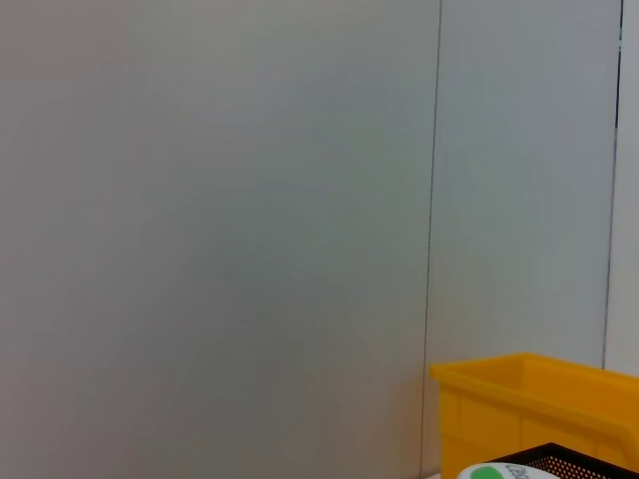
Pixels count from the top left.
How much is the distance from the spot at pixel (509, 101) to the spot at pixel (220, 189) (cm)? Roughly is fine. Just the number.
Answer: 39
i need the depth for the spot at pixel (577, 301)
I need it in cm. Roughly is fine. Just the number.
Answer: 81
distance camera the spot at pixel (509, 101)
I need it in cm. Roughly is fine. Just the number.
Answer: 68
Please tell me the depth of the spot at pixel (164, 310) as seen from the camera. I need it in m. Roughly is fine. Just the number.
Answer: 0.41
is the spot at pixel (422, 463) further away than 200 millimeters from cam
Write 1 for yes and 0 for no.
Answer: 1
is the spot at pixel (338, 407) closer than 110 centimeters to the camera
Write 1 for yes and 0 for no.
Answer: 1
